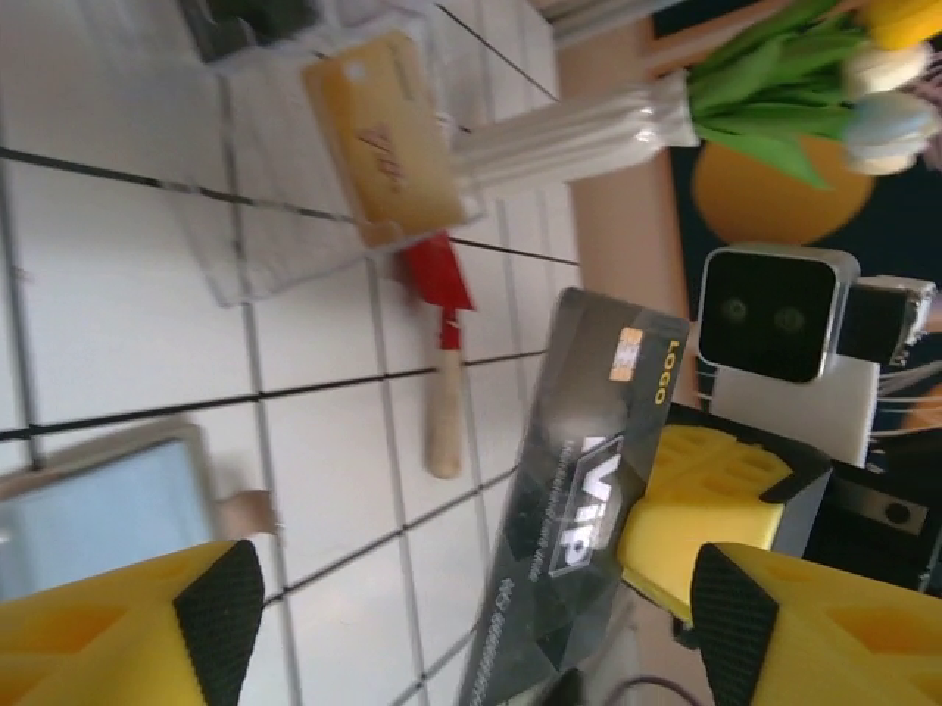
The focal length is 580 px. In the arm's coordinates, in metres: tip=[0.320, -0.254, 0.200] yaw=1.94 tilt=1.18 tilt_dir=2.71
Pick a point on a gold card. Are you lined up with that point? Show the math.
Gold card: pixel (380, 136)
Going straight down, the gripper lands: left of the image
Error right in the image ≈ 0.101 m
Error up in the image ≈ 0.177 m
Image right, in the arm's axes = (cos(yaw), sin(yaw)) = (cos(1.94), sin(1.94)) = (-0.361, 0.933)
Image up, in the arm's axes = (-sin(yaw), cos(yaw)) = (-0.933, -0.361)
Move = error right * image right + error up * image up = 0.101 * (-0.361, 0.933) + 0.177 * (-0.933, -0.361) = (-0.202, 0.030) m
New position = tip + move = (0.320, -0.254) + (-0.202, 0.030) = (0.118, -0.224) m
Length of the move = sqrt((-0.202)^2 + 0.030^2) = 0.204 m
Lined up (within 0.02 m)? 0.204 >= 0.02, so no
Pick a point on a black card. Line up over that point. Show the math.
Black card: pixel (582, 515)
Going straight down, the gripper lands: left of the image
Error right in the image ≈ 0.037 m
Error up in the image ≈ 0.008 m
Image right, in the arm's axes = (cos(yaw), sin(yaw)) = (cos(1.94), sin(1.94)) = (-0.361, 0.933)
Image up, in the arm's axes = (-sin(yaw), cos(yaw)) = (-0.933, -0.361)
Move = error right * image right + error up * image up = 0.037 * (-0.361, 0.933) + 0.008 * (-0.933, -0.361) = (-0.021, 0.032) m
New position = tip + move = (0.320, -0.254) + (-0.021, 0.032) = (0.299, -0.222) m
Length of the move = sqrt((-0.021)^2 + 0.032^2) = 0.038 m
Already lined up (within 0.02 m)? 0.038 >= 0.02, so no
